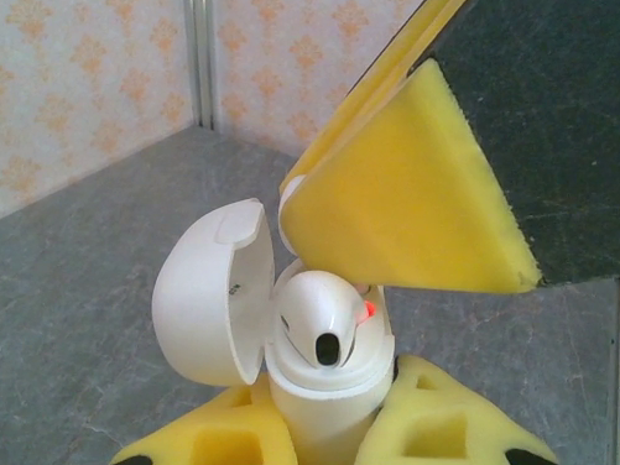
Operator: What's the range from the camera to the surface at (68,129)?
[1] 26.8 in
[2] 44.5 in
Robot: 1
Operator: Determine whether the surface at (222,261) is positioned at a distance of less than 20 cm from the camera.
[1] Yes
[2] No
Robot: 1
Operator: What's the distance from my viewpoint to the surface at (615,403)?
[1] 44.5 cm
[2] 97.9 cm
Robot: 1
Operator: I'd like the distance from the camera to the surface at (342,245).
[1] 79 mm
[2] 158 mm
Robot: 1
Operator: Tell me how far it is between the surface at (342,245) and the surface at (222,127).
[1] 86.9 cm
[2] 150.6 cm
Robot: 1
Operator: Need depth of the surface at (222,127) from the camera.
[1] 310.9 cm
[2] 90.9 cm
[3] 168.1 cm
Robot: 2
